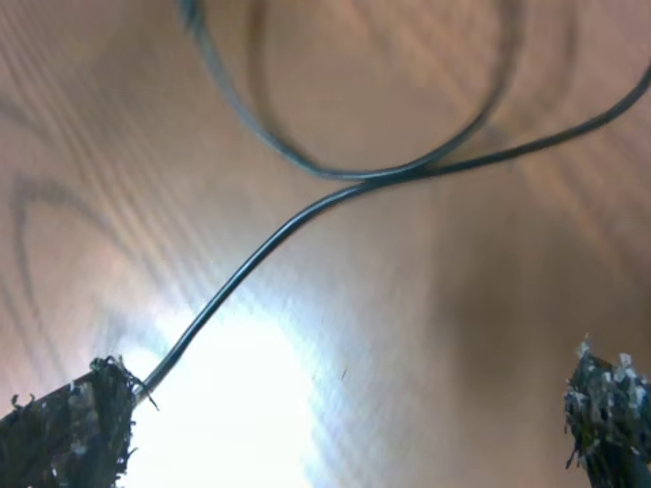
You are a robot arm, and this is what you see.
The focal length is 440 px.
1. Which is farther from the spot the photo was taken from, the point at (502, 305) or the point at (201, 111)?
The point at (201, 111).
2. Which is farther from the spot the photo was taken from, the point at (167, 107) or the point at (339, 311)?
The point at (167, 107).
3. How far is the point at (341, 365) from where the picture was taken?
Approximately 22.0 cm.
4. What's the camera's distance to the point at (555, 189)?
Approximately 20.9 cm.
